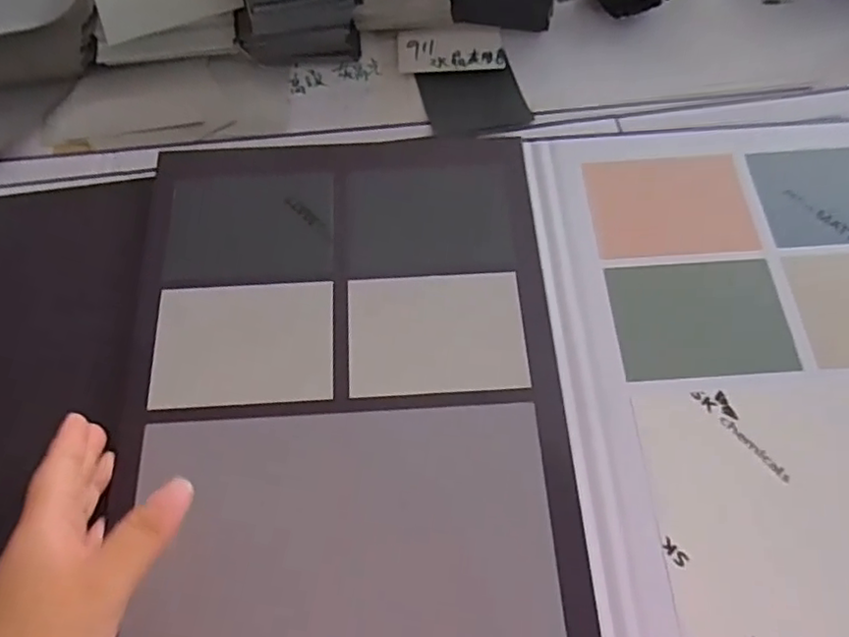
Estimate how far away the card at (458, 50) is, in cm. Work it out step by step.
Endpoints: (397, 53), (502, 47)
Real size ~ 8.8 cm
Apparent size = sqrt((502 - 397)**2 + (53 - 47)**2) = 105 px
Focal length ~ 630 px
Distance = focal length * real size / apparent size = 630 * 8.8 / 105 = 52.8 cm
